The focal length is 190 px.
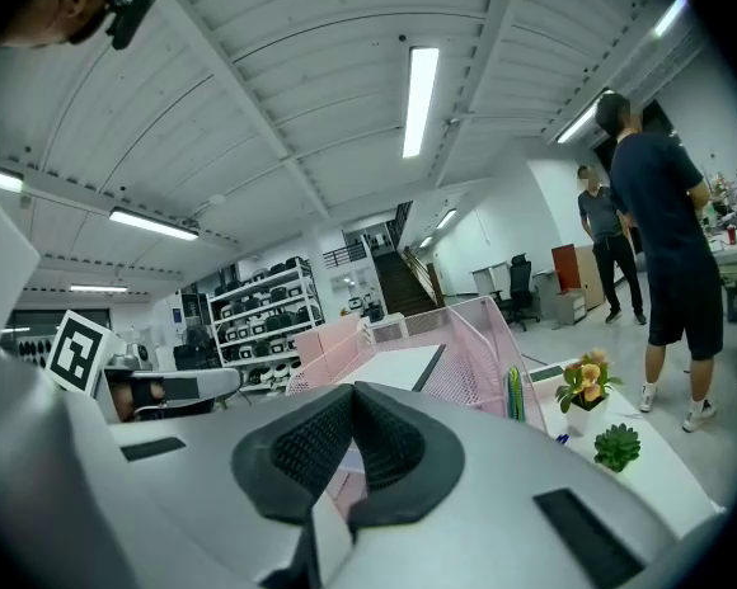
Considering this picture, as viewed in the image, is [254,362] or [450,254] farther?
[450,254]

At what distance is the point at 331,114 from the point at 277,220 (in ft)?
6.857

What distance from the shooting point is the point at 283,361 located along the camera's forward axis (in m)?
3.169

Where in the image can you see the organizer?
(486, 345)

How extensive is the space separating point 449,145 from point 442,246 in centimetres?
361.6

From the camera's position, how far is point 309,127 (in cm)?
147.9

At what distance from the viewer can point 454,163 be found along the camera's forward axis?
8.985 ft

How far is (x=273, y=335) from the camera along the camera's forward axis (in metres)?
3.118

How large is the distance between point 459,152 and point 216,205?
3.700m

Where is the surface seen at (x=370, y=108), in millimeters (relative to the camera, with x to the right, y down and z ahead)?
(50, -1843, 1440)

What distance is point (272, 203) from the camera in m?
2.518

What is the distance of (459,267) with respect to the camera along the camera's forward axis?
5.282 meters

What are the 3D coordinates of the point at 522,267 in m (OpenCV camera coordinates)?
(2.376, -0.397, 2.521)

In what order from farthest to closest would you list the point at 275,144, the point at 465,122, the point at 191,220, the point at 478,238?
the point at 478,238, the point at 191,220, the point at 465,122, the point at 275,144

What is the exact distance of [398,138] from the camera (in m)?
1.979

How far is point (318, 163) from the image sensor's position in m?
2.048

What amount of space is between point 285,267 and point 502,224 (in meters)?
4.078

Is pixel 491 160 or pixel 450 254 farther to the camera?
pixel 450 254
